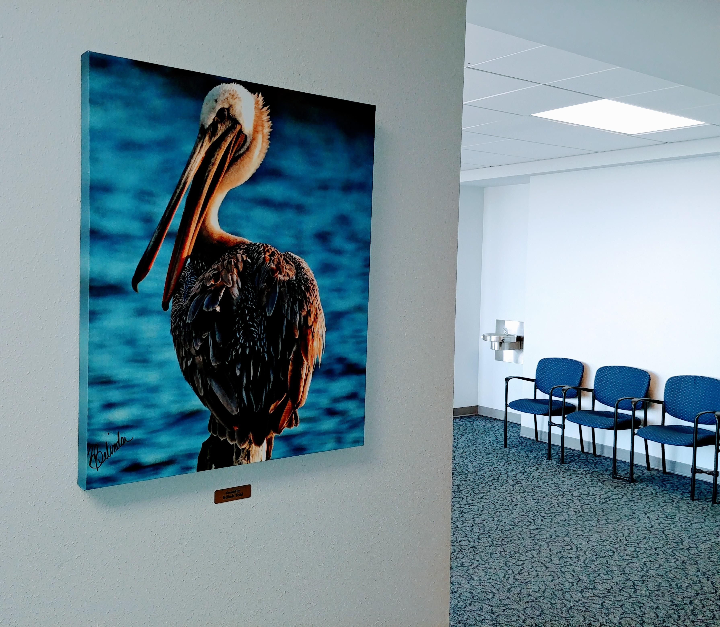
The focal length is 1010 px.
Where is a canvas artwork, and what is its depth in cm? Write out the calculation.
Pixel: (219, 271)
Opposite edges: (215, 466), (222, 77)
Size in pixels = √((222 − 215)² + (466 − 77)²) = 389 px
Physical size ≈ 97.6 cm
Distance from the camera = focal length × physical size ÷ size in pixels = 1010 × 97.6 ÷ 389 = 253.4 cm
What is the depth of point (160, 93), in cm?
242.9
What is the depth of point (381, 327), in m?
2.902
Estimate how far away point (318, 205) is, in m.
2.703
